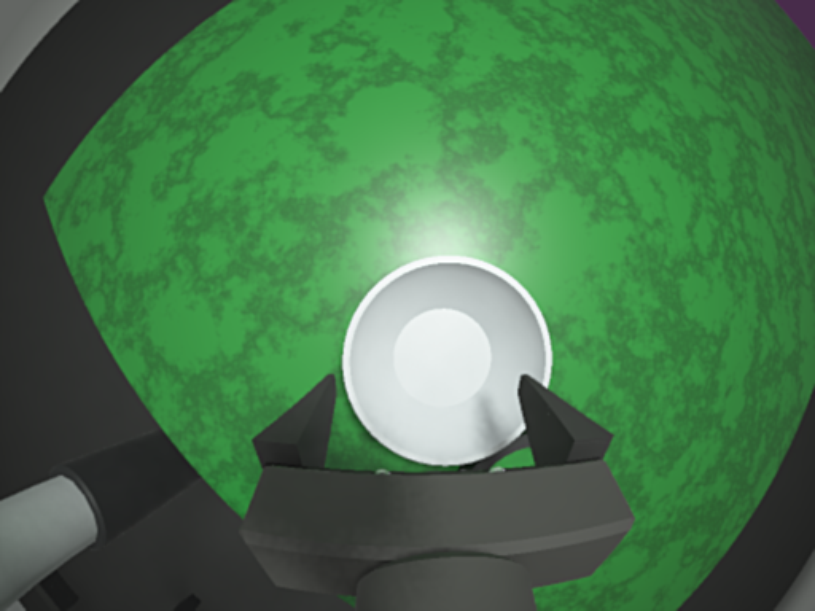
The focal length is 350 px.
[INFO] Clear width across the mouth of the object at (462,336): 10.7 centimeters
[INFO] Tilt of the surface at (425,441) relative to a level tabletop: 61°
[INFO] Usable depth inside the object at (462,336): 3.6 centimeters
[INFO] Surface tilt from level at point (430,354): 0°
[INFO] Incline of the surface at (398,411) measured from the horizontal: 54°
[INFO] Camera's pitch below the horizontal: 85°
